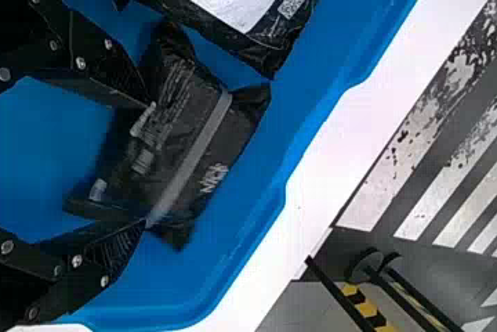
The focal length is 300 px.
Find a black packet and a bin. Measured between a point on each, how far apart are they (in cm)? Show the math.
Black packet: pixel (176, 143), depth ~ 19.2 cm
Bin: pixel (170, 288), depth ~ 21.4 cm
Gap in the image plane ~ 10.3 cm
Depth gap = 21.4 - 19.2 = 2.2 cm
Straight-line distance = sqrt(gap in the image plane**2 + depth gap**2) = sqrt(10.3**2 + 2.2**2) = 10.5 cm
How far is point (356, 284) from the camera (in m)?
2.279
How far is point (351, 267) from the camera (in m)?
2.145
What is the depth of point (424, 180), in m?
2.018
